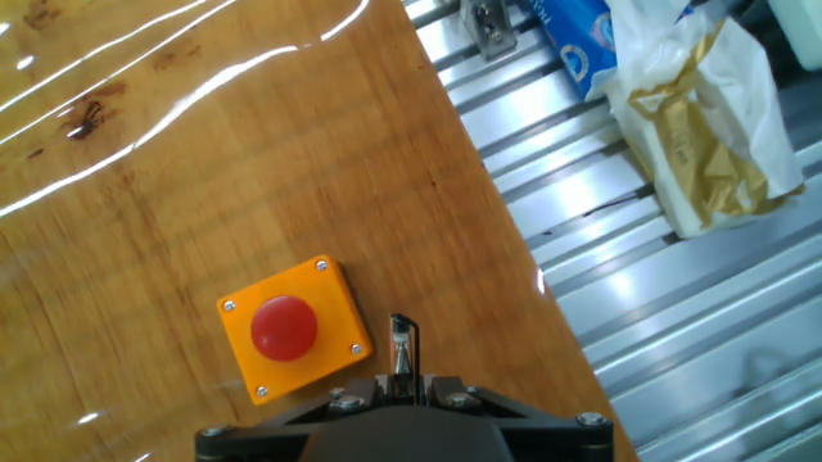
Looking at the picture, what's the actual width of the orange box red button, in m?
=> Best guess: 0.080 meters.
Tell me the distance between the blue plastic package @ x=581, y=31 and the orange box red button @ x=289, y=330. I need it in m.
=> About 0.289 meters apart.
